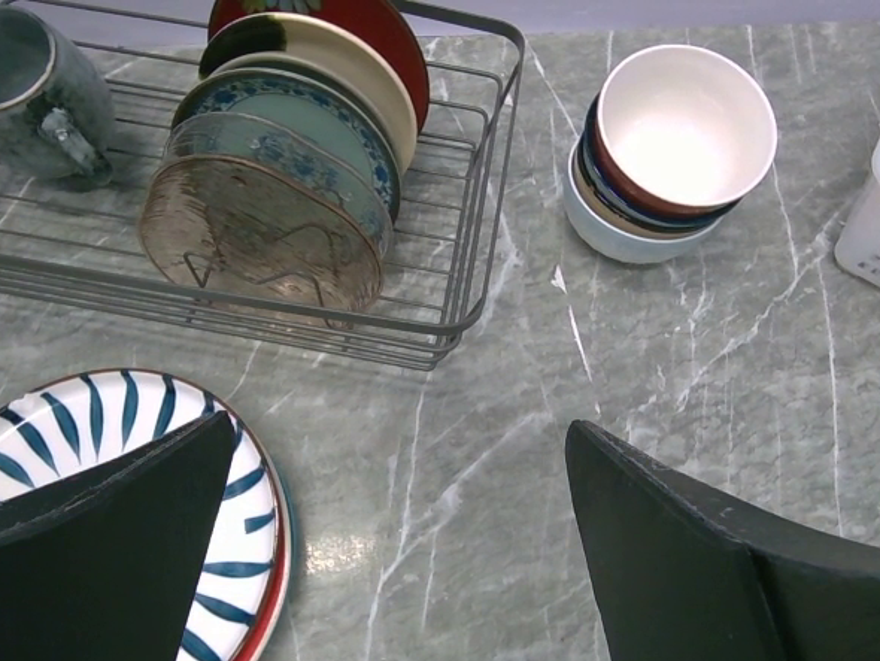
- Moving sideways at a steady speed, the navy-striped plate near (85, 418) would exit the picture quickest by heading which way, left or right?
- Left
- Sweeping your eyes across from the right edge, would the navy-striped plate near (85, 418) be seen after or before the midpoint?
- After
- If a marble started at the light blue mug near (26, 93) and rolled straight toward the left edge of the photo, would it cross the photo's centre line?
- No
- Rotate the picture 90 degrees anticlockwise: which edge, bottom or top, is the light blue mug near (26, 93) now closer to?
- Bottom
